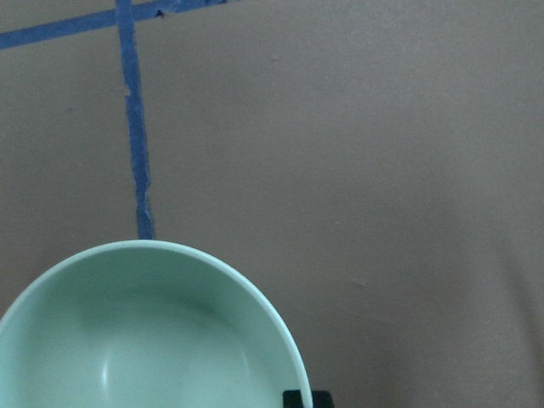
Prompt: Less than 10 centimeters from the camera: is that where point [122, 116] is? Reply YES or NO.
Response: NO

Prompt: Let me know the depth of point [18, 136]. Answer in a sentence.
Response: Its depth is about 22.5 centimeters.

Prompt: camera to point [456, 36] distance pls
Tell me briefly.
Response: Somewhere near 20.1 centimeters.

Prompt: What depth does the camera see point [513, 53] at? Tell me briefly.
Response: Around 19.7 centimeters.

Prompt: need distance point [456, 36] to point [18, 136]
Answer in a sentence.
Response: It's about 24.6 centimeters.

Prompt: What is the Euclidean distance between point [246, 185] and point [513, 53]? Tell me briefly.
Response: Roughly 15.1 centimeters.

Prompt: How far do you reckon point [122, 116] is from point [136, 263]? Answer in a sentence.
Response: My estimate is 8.9 centimeters.

Prompt: What's the z-distance of point [28, 358] from the camera? Tell me briefly.
Response: Maybe 17.5 centimeters.

